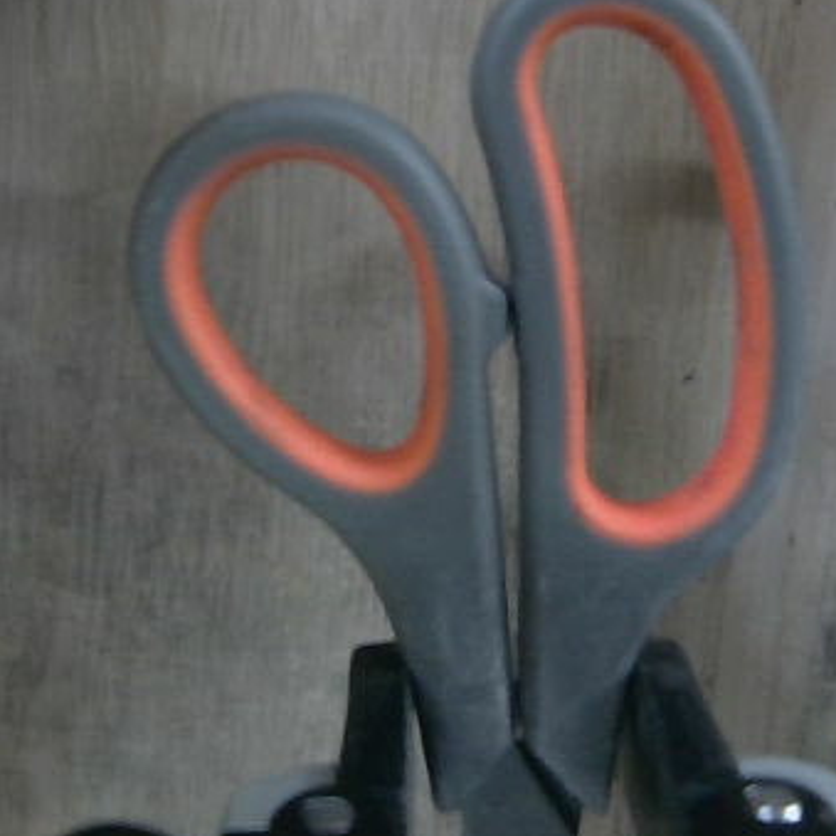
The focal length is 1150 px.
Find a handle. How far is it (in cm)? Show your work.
Position in the image: (583, 622)
Endpoints: (521, 388), (799, 366)
Span in the image = sqrt((799 - 521)^2 + (388 - 366)^2) = 279 px
True span: about 3.5 cm
Depth = focal length * true span / span in the image = 1150 * 3.5 / 279 = 14.4 cm
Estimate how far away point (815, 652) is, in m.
0.18
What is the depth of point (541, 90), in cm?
18.4
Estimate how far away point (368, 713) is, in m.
0.14
